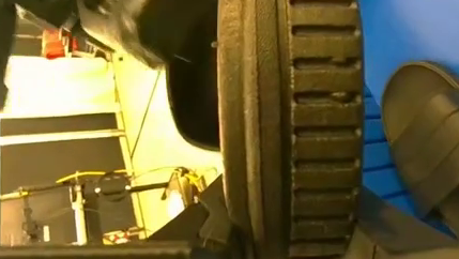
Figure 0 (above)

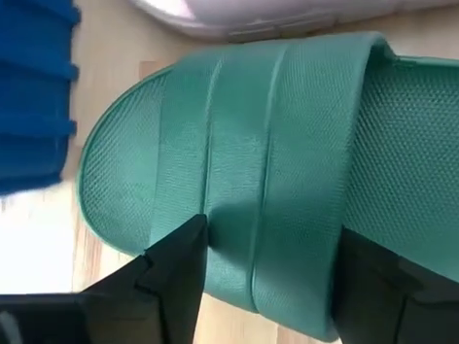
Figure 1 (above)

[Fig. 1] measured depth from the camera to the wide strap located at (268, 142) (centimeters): 10
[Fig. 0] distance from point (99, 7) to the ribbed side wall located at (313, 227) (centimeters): 9
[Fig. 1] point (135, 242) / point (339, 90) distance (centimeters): 10
